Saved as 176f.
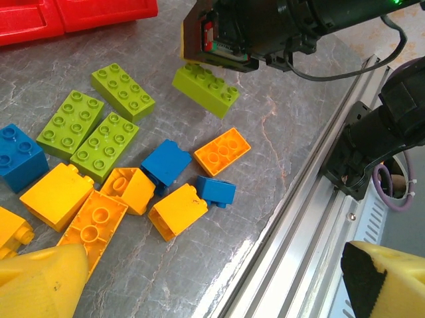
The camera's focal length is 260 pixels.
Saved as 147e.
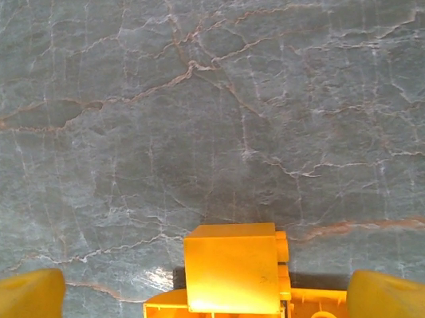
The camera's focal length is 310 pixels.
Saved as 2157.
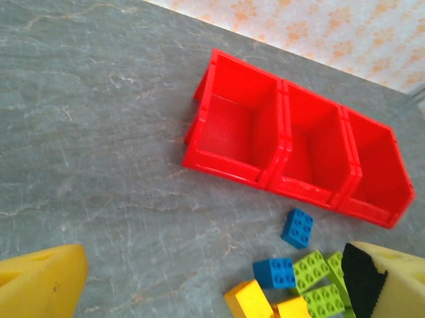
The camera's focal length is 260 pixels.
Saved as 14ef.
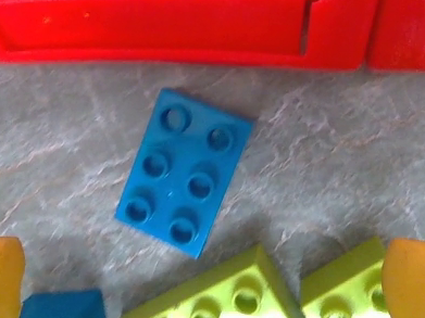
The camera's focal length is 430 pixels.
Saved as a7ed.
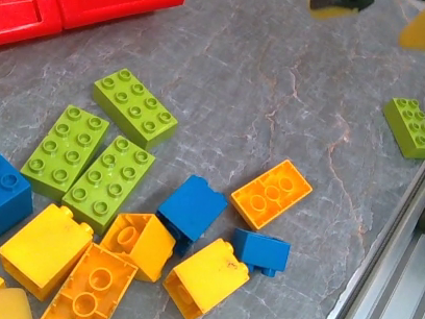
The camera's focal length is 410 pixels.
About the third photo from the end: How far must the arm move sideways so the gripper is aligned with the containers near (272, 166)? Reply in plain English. Compared with the fingertips, the containers near (272, 166) sits off to the side by 80 millimeters right.
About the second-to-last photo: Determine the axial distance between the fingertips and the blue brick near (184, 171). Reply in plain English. The remaining forward travel before the fingers are even with the blue brick near (184, 171) is 44 millimeters.
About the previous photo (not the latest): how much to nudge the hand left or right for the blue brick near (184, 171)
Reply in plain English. Relative to the jaws, the side-to-side position of the blue brick near (184, 171) is 7 millimeters left.
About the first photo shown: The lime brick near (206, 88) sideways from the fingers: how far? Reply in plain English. The arm's lateral step to align the jaws with the lime brick near (206, 88) is 7 millimeters left.
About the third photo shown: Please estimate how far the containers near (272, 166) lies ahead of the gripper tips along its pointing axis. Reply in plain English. The gripper's remaining advance to be level with the containers near (272, 166) is 243 millimeters.
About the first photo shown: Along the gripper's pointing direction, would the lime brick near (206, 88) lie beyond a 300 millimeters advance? no
